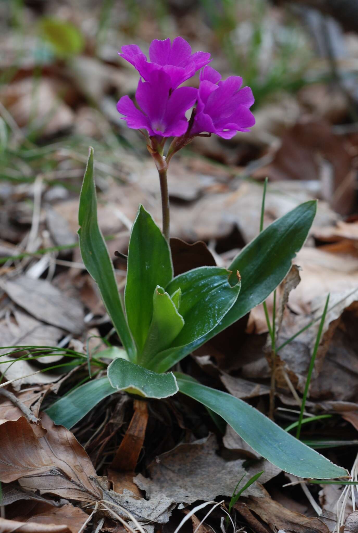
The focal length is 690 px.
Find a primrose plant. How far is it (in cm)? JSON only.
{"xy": [198, 290], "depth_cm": 32.3}
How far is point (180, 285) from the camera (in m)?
0.33
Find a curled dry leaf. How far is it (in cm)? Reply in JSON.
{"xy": [193, 473], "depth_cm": 31.7}
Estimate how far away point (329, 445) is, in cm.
33.2
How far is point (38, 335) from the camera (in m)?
0.38
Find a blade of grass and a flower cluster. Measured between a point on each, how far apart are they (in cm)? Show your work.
Blade of grass: pixel (261, 228), depth ~ 35.2 cm
Flower cluster: pixel (177, 100), depth ~ 29.4 cm
Offset across the image ~ 6.7 cm
Depth offset = 35.2 - 29.4 = 5.8 cm
Distance = sqrt(offset across the image**2 + depth offset**2) = sqrt(6.7**2 + 5.8**2) = 8.9 cm
